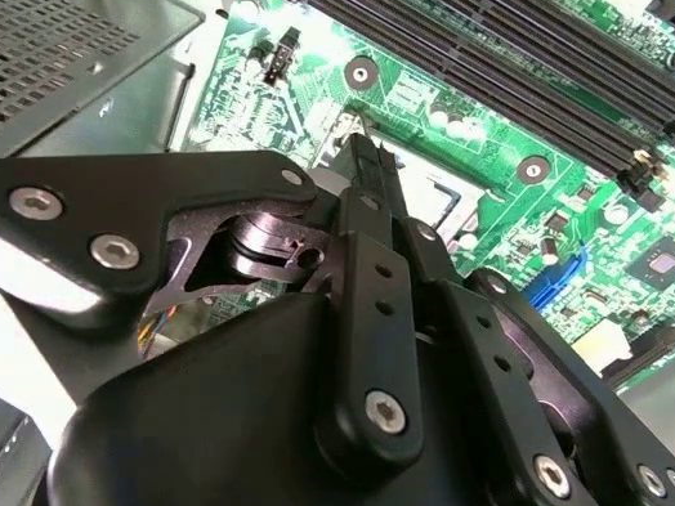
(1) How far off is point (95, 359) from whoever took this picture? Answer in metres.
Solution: 0.071
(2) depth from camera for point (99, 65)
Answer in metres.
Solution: 0.133
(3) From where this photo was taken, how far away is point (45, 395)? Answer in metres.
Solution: 0.068
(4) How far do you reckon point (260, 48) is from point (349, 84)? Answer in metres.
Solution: 0.034
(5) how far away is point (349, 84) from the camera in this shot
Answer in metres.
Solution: 0.187
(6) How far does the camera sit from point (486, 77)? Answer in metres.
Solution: 0.176
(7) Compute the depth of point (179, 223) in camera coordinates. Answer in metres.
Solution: 0.094
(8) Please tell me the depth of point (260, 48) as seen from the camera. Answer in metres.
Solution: 0.183
